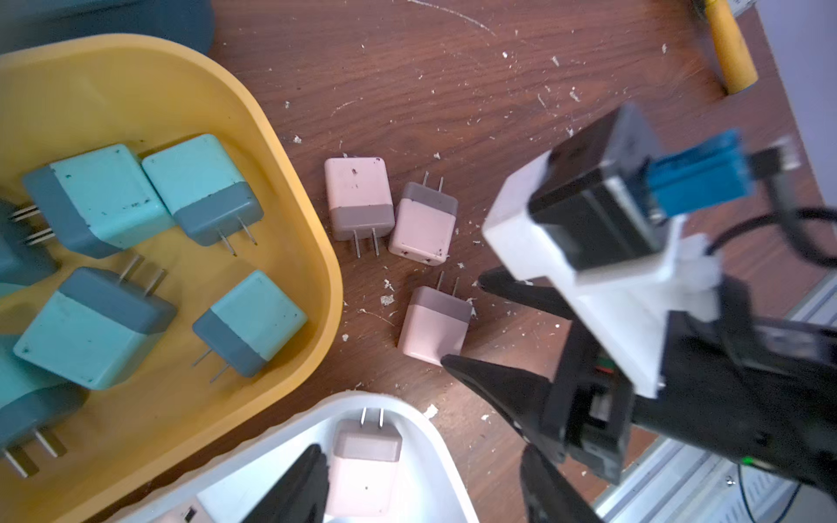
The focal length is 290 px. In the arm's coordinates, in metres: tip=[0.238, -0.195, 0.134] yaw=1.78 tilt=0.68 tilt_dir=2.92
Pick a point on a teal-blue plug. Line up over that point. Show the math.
Teal-blue plug: at (103, 320)
Spot straight below the gripper: (386, 410)
Offset right in the image ≈ -0.132 m
Offset up in the image ≈ 0.040 m
Image right, in the arm's axes = (cos(yaw), sin(yaw)) = (cos(1.78), sin(1.78)) = (-0.208, 0.978)
Image up, in the arm's axes = (-sin(yaw), cos(yaw)) = (-0.978, -0.208)
Move = offset right × image right + offset up × image up = -0.132 × (-0.208, 0.978) + 0.040 × (-0.978, -0.208) = (-0.012, -0.137) m
New position = tip + move = (0.238, -0.195) + (-0.012, -0.137) = (0.226, -0.332) m
Distance to move = √((-0.012)² + (-0.137)²) = 0.138 m
Lined up to begin with (within 0.02 m)? 0.138 ≥ 0.02, so no
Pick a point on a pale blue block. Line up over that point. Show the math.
Pale blue block: at (257, 311)
Spot straight below the gripper: (386, 410)
Offset right in the image ≈ -0.065 m
Offset up in the image ≈ 0.045 m
Image right, in the arm's axes = (cos(yaw), sin(yaw)) = (cos(1.78), sin(1.78)) = (-0.208, 0.978)
Image up, in the arm's axes = (-sin(yaw), cos(yaw)) = (-0.978, -0.208)
Move = offset right × image right + offset up × image up = -0.065 × (-0.208, 0.978) + 0.045 × (-0.978, -0.208) = (-0.030, -0.073) m
New position = tip + move = (0.238, -0.195) + (-0.030, -0.073) = (0.208, -0.268) m
Distance to move = √((-0.030)² + (-0.073)²) = 0.079 m
Lined up to begin with (within 0.02 m)? 0.079 ≥ 0.02, so no
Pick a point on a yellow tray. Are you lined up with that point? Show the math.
Yellow tray: at (97, 91)
Spot straight below the gripper: (386, 410)
Offset right in the image ≈ -0.133 m
Offset up in the image ≈ 0.137 m
Image right, in the arm's axes = (cos(yaw), sin(yaw)) = (cos(1.78), sin(1.78)) = (-0.208, 0.978)
Image up, in the arm's axes = (-sin(yaw), cos(yaw)) = (-0.978, -0.208)
Move = offset right × image right + offset up × image up = -0.133 × (-0.208, 0.978) + 0.137 × (-0.978, -0.208) = (-0.106, -0.159) m
New position = tip + move = (0.238, -0.195) + (-0.106, -0.159) = (0.132, -0.354) m
Distance to move = √((-0.106)² + (-0.159)²) = 0.191 m
Lined up (within 0.02 m)? 0.191 ≥ 0.02, so no
